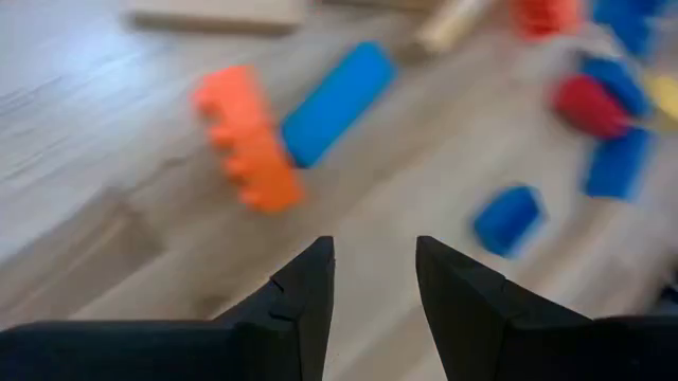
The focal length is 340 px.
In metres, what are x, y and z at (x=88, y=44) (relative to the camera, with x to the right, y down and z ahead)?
(-0.107, -0.063, 0.143)

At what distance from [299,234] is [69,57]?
0.436 ft

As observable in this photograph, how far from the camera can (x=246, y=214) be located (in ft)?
0.601

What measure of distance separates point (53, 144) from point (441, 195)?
21.7 cm

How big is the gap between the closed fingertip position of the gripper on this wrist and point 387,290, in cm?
13.4

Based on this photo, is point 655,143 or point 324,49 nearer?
point 324,49

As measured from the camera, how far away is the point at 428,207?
23.9 cm

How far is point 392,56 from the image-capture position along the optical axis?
0.209 metres

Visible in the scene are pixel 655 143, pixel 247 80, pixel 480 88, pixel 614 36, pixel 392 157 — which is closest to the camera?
pixel 247 80

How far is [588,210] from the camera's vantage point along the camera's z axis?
1.081 ft

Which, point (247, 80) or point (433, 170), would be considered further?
point (433, 170)

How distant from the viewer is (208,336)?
3.5 cm

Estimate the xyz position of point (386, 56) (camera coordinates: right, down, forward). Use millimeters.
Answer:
(25, -77, 192)

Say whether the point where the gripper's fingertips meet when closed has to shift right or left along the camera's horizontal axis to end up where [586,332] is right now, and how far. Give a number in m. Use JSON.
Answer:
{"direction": "right", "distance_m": 0.019}

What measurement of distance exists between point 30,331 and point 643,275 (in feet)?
1.768

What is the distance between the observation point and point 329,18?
0.617 feet

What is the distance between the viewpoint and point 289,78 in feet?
0.602

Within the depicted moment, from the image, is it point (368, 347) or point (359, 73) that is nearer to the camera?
point (359, 73)

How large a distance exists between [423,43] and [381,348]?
0.200 meters

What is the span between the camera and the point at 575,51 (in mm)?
286

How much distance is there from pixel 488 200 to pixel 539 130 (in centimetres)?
7.7

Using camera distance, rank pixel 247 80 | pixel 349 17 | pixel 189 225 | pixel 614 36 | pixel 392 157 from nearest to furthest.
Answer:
pixel 247 80 → pixel 189 225 → pixel 349 17 → pixel 392 157 → pixel 614 36

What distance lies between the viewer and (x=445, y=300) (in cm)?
8.1

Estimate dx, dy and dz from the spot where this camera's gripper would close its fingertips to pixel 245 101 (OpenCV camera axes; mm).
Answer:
(-51, -59, 36)

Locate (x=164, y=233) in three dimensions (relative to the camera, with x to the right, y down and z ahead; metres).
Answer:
(-0.087, 0.019, 0.167)

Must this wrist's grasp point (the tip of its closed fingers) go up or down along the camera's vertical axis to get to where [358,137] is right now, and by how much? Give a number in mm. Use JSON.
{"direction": "up", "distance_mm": 53}

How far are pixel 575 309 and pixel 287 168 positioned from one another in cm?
34.7
